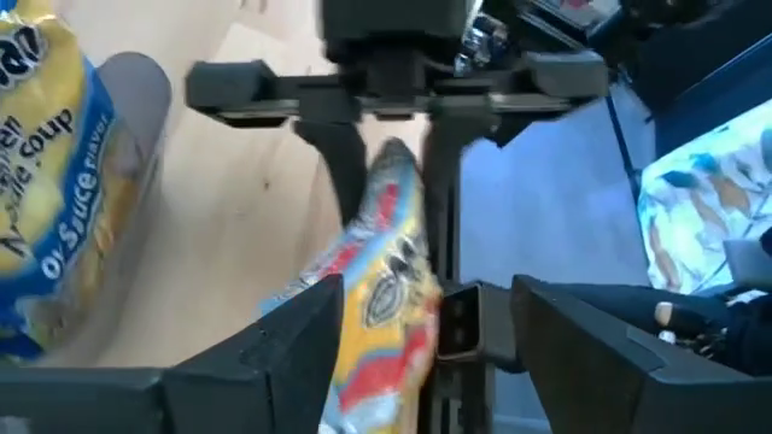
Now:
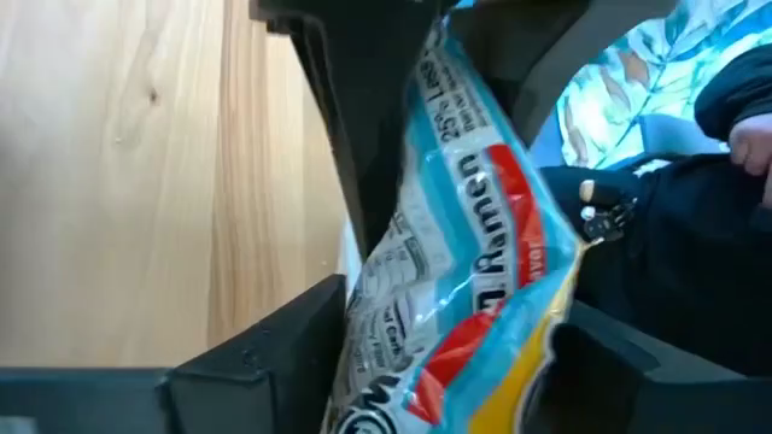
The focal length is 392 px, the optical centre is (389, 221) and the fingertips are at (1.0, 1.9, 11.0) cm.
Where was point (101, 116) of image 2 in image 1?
[233, 197]
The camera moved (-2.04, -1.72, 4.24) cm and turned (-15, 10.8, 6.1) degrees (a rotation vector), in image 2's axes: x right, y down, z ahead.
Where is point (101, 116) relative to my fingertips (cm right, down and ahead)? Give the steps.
Match in image 1: (233, 197)
Lens distortion: small, but there's too little parallax to triangulate reliably
Depth ≈ 17.4 cm
Right of the camera = (x − centre x) × depth ÷ focal length = (101 − 389) × 17.4 ÷ 392 = -12.8 cm
Down from the camera = (y − centre y) × depth ÷ focal length = (116 − 221) × 17.4 ÷ 392 = -4.7 cm
Offset = (right, down, depth) − fingertips = (-12.8, -4.7, 17.4) − (1.0, 1.9, 11.0) = (-13.8, -6.6, 6.4) cm
If I closed now, would that point be between the fingertips? no
